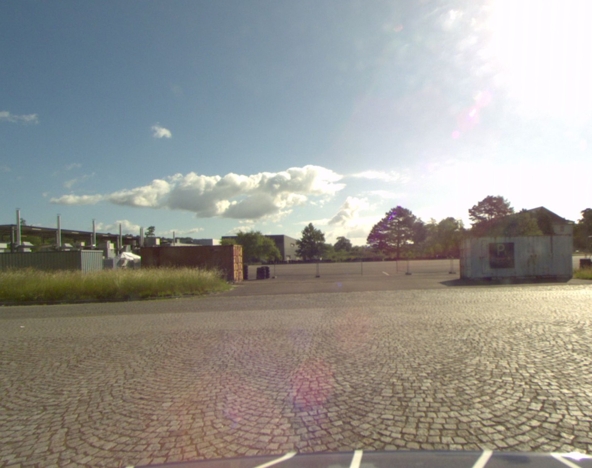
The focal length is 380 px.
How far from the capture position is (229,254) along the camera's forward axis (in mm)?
26310

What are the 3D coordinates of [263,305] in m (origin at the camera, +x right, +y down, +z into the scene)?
(-1.08, 2.63, 14.43)

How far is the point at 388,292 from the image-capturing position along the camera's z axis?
57.4ft

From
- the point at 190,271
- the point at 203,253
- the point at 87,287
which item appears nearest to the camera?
the point at 87,287

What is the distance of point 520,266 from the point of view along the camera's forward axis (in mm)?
20433

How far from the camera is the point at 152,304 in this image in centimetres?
1719

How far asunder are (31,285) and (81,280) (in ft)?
7.19

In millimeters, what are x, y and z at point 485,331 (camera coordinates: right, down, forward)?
(4039, 2057, 7418)

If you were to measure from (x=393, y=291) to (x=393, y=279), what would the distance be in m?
7.62

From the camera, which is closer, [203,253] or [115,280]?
[115,280]

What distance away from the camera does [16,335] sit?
10.7 meters

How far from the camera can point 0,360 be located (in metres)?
7.91

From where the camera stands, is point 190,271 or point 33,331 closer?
point 33,331

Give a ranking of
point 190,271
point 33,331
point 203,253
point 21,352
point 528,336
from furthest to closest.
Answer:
point 203,253
point 190,271
point 33,331
point 21,352
point 528,336

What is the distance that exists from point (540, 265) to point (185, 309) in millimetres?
19191

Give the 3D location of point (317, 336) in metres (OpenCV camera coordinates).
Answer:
(0.50, 2.17, 8.04)

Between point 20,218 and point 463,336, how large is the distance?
64019mm

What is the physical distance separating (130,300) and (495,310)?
15622mm

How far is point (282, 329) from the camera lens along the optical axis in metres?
9.06

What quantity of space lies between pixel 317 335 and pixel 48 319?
9.75 m

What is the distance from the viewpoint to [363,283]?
889 inches

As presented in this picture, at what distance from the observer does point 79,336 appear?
32.6 feet

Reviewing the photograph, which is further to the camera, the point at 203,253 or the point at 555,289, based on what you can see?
the point at 203,253
